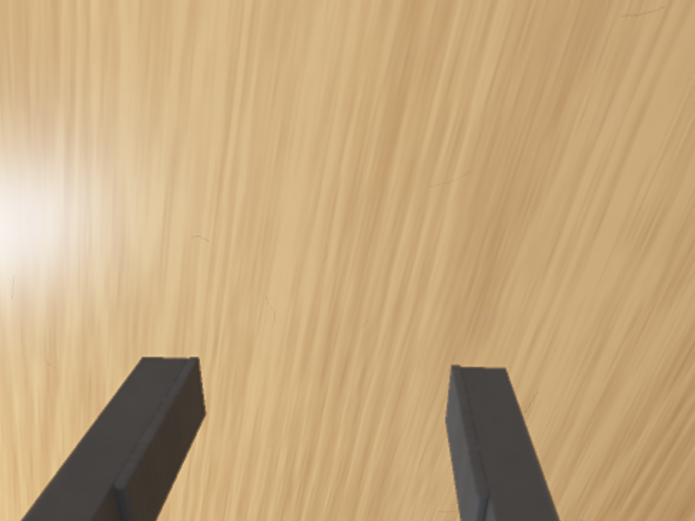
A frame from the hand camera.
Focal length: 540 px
the spot at pixel (660,374)–the spot at pixel (664,134) distance (millimetres)	109
the spot at pixel (367,273) camera distance (millimetres)	235
the spot at pixel (660,374) observed depth (millimetres)	238
the spot at pixel (403,401) depth (millimetres)	257
camera-to-spot at pixel (664,134) distance (millimetres)	201
camera-nearest of the spot at pixel (398,344) and the spot at pixel (351,29)	spot at pixel (351,29)
the spot at pixel (367,273) → the spot at pixel (403,401) length (millimetres)	69
estimated depth of the spot at pixel (119,323) (millimetres)	257
